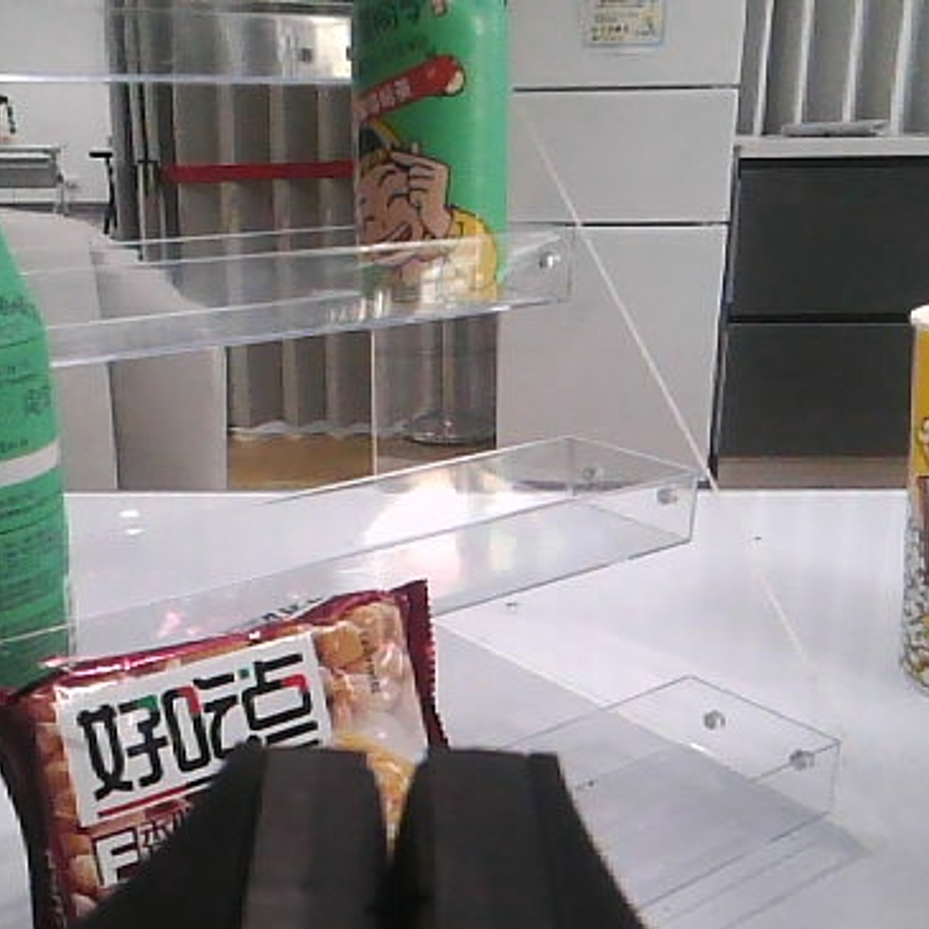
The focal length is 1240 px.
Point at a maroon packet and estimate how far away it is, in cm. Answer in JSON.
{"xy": [108, 744], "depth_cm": 33.5}
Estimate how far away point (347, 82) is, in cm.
55.8
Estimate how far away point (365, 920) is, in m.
0.088
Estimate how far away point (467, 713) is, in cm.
59.8
